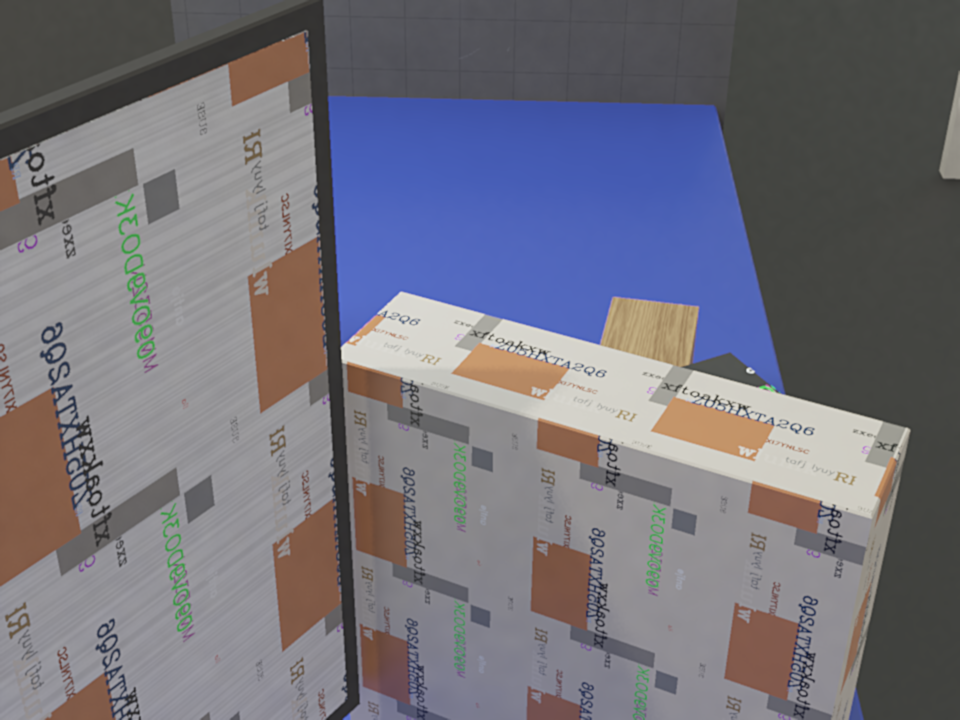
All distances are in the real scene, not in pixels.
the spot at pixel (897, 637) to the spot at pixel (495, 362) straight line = 1.73 m
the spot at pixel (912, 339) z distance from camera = 2.81 m
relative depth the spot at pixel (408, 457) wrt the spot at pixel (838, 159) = -2.92 m
